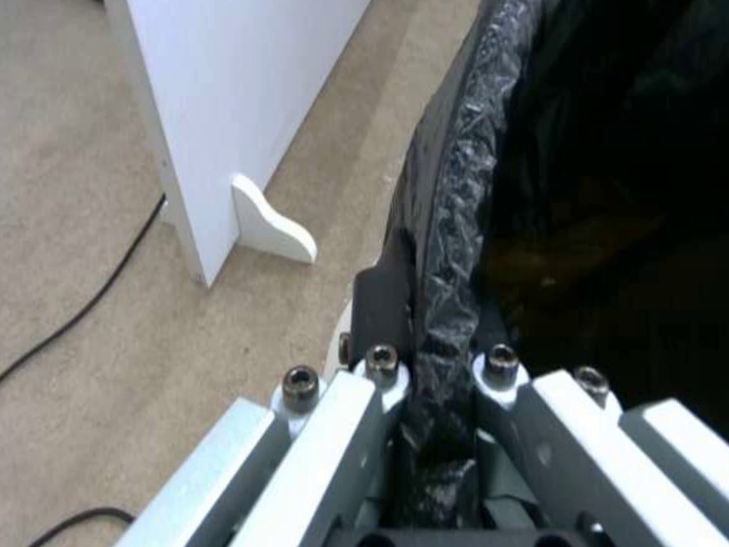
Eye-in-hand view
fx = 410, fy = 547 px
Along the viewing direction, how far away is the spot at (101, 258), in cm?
Maybe 71.7 cm.
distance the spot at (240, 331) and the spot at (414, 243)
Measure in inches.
Estimated: 22.8 in.
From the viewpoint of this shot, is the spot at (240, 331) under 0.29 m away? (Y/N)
N
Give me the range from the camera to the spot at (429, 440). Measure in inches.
The camera is 3.6 in from the spot at (429, 440).
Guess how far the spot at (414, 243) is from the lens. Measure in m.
Close to 0.116 m.
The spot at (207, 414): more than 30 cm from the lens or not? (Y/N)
Y
